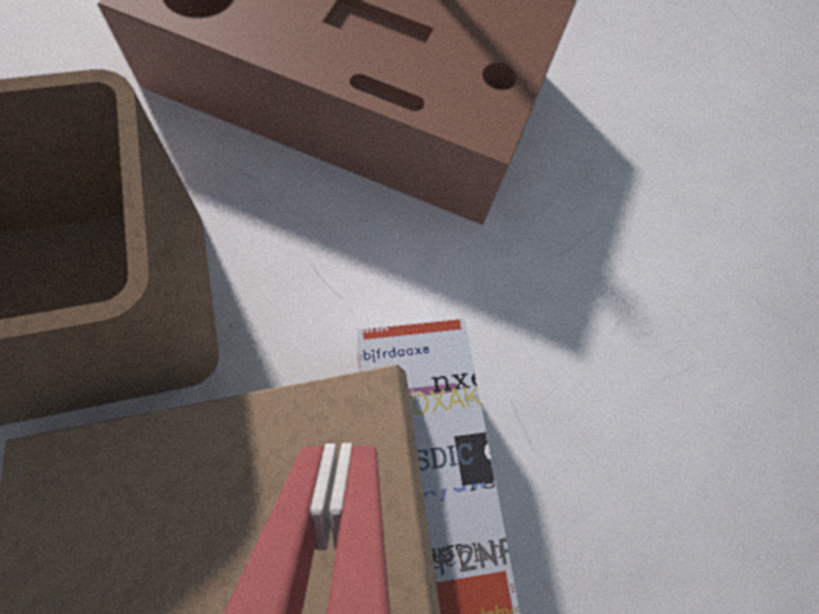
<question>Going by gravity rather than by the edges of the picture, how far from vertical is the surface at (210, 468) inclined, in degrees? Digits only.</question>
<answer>72</answer>
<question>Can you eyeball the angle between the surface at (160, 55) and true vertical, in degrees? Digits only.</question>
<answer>0</answer>
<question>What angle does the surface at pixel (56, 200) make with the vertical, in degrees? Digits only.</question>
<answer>0</answer>
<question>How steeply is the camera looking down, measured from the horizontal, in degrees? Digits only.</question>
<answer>68</answer>
